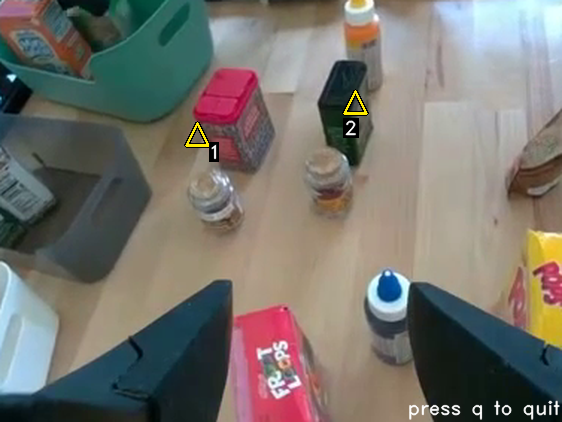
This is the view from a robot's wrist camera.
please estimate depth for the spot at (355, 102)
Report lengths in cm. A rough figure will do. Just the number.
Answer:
41
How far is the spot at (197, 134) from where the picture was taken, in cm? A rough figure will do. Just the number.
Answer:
55
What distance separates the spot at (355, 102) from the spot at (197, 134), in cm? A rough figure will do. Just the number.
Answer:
21
